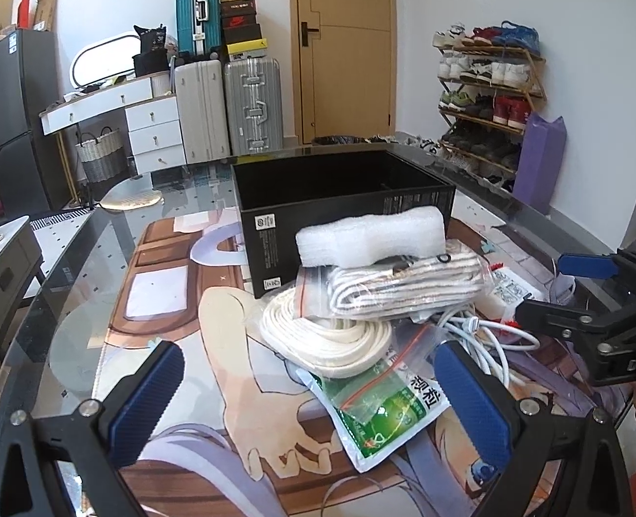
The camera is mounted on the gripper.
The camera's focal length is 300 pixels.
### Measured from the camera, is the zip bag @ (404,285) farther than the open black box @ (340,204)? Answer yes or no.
No

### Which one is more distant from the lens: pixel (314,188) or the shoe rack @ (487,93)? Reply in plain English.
Farther: the shoe rack @ (487,93)

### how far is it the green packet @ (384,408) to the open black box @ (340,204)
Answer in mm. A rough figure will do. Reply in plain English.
I'd say 133 millimeters.

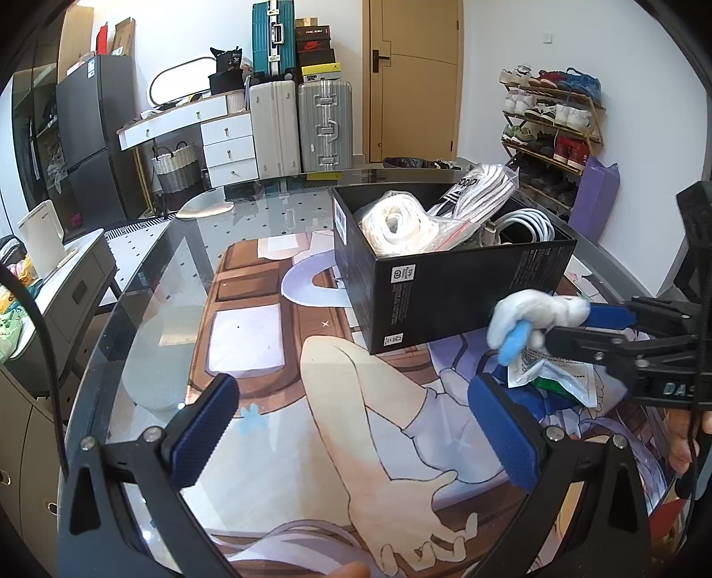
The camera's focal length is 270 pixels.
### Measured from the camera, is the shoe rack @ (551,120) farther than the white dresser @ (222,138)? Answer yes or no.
No

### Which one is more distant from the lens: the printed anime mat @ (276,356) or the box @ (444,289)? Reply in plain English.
Farther: the printed anime mat

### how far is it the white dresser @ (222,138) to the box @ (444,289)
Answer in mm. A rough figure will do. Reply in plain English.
I'd say 1849 millimeters.

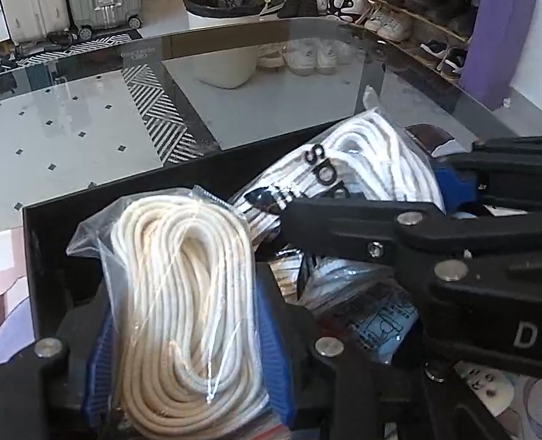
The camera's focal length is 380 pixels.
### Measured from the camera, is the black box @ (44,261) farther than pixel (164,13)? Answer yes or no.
No

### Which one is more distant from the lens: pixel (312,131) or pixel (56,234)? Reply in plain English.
Farther: pixel (312,131)

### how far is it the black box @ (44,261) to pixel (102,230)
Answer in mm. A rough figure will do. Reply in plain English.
I'd say 25 millimeters.

